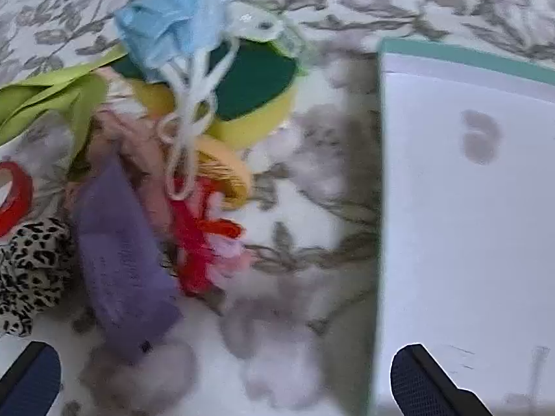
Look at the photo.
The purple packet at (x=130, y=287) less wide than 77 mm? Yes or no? Yes.
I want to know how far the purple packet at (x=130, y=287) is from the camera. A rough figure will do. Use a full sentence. From where the picture was taken, the purple packet at (x=130, y=287) is about 176 mm away.
